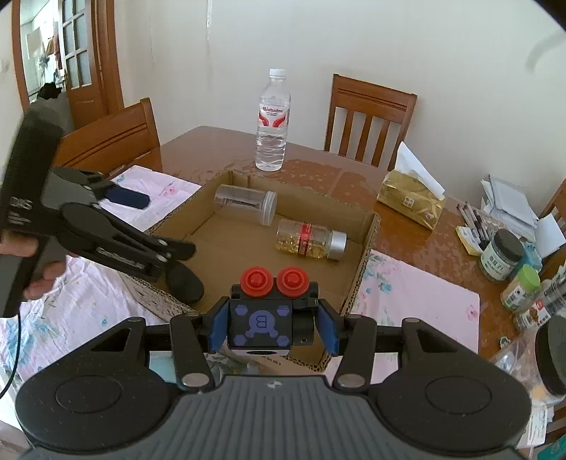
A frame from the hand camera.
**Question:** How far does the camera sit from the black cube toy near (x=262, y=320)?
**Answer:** around 12.2 cm

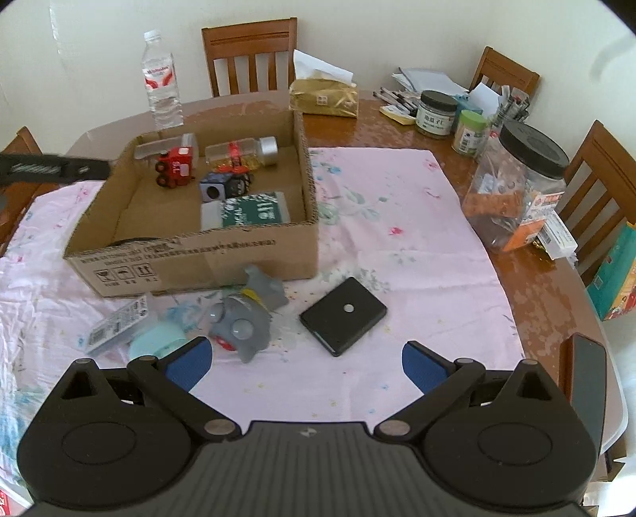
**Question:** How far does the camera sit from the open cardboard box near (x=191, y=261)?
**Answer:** around 24.4 cm

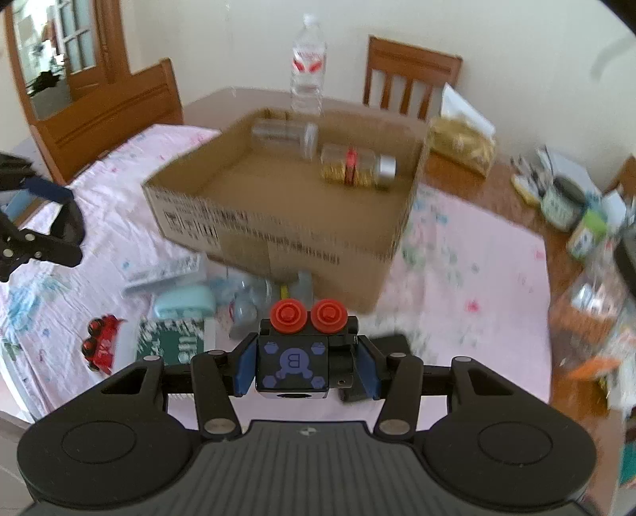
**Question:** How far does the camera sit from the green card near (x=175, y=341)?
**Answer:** around 19.6 cm

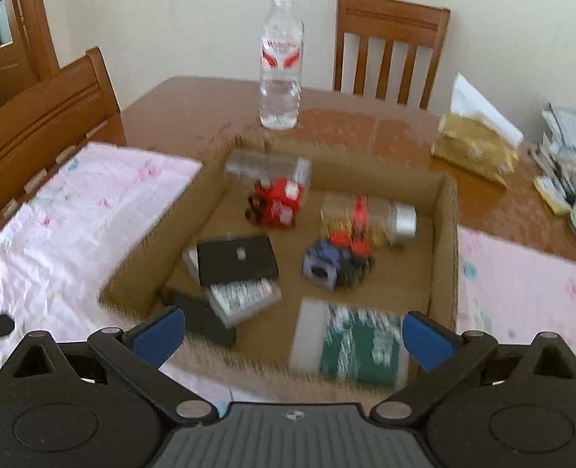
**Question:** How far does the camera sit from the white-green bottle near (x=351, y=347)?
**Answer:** around 22.3 cm

